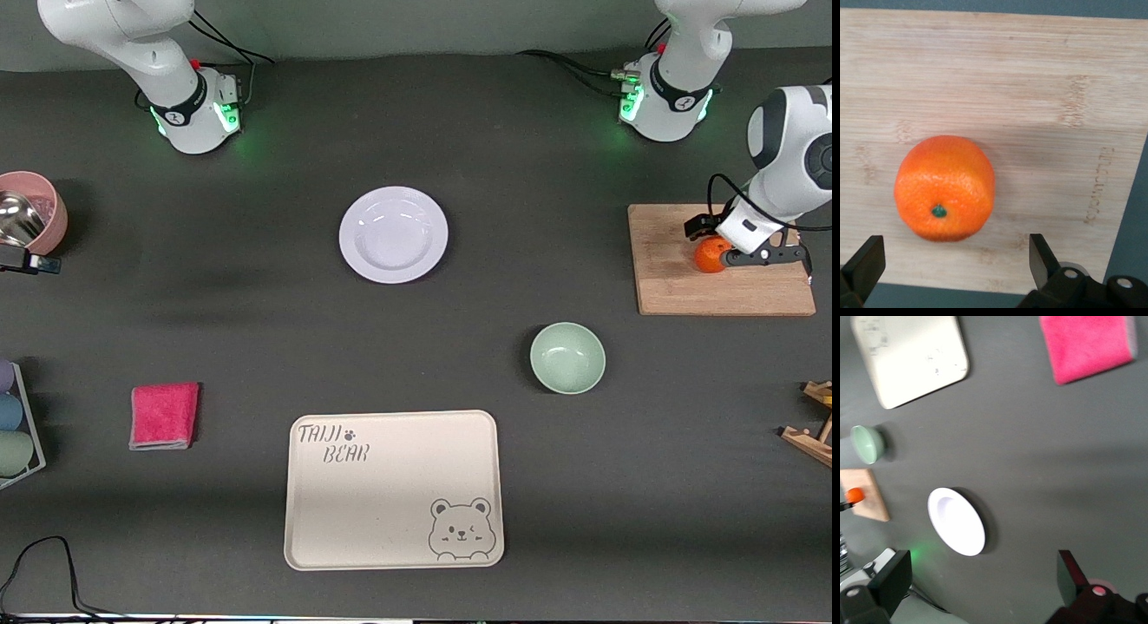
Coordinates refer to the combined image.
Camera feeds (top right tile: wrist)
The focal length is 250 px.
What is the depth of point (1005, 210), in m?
0.21
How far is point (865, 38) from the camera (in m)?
0.17
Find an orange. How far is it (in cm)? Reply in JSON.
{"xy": [945, 187], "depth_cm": 14.3}
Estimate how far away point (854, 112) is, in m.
0.19
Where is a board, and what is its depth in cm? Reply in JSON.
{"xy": [1023, 96], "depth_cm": 17.5}
